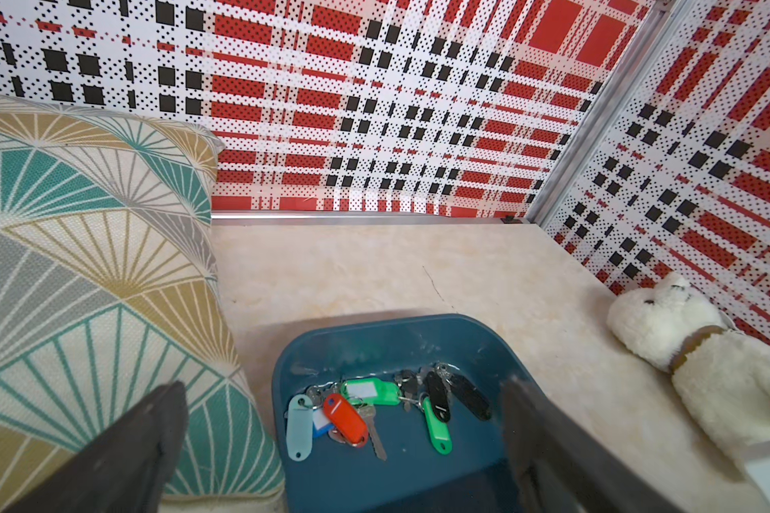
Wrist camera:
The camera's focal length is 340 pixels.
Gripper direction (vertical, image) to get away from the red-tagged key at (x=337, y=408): up.
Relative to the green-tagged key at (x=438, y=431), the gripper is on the left.
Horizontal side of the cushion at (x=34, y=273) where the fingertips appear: right
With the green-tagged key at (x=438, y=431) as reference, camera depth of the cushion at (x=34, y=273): closer.
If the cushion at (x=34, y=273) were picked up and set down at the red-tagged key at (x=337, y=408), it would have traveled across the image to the right.
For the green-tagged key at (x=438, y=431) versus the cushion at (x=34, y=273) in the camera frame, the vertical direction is down.
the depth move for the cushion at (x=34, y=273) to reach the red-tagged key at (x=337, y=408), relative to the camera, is farther
